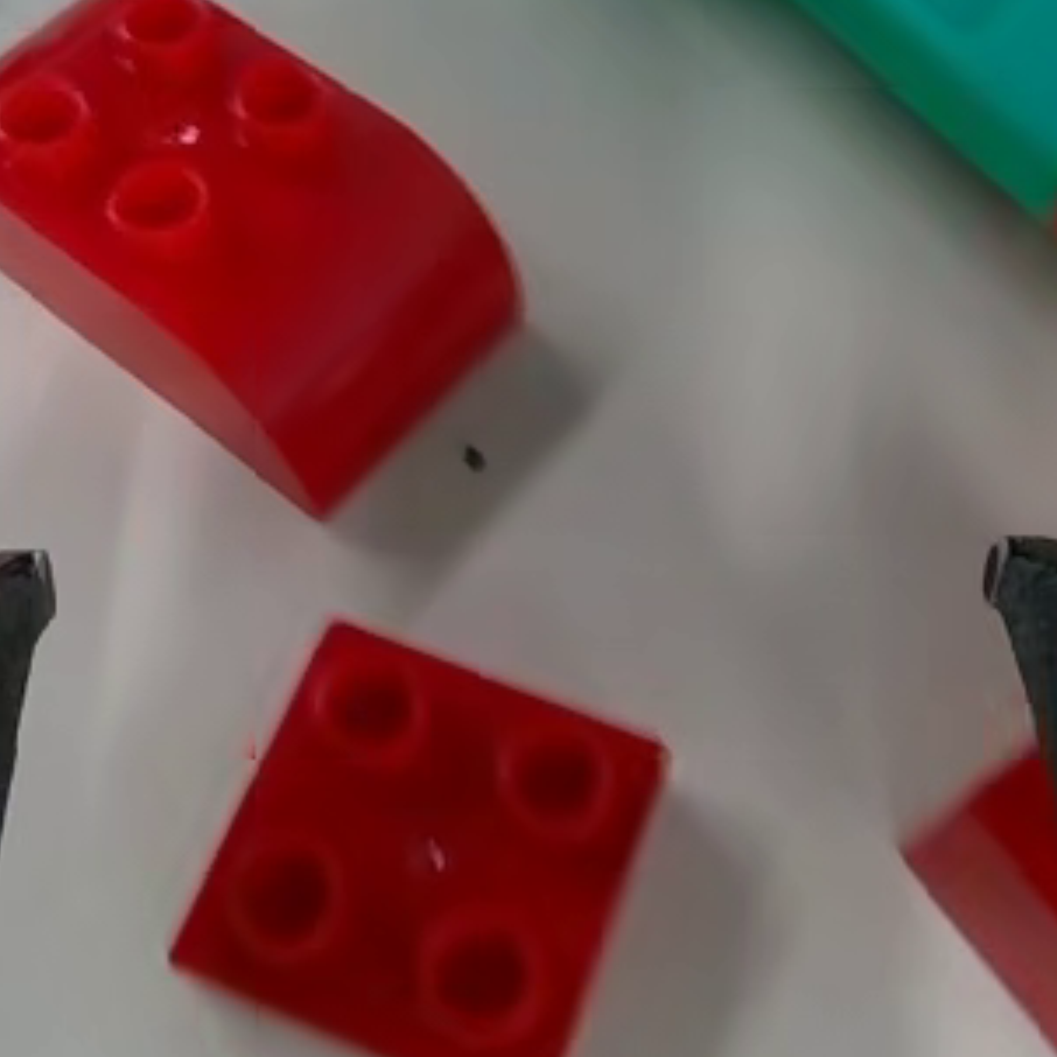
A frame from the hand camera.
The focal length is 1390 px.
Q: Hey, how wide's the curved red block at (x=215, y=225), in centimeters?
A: 3.4 centimeters
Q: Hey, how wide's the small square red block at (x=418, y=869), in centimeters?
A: 3.0 centimeters
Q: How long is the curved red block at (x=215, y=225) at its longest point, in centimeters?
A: 5.7 centimeters
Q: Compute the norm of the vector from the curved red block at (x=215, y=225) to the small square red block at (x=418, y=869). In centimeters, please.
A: 6.1 centimeters
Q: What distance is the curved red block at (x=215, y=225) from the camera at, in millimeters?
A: 129 millimeters
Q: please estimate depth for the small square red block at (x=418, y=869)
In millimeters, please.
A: 108 millimeters
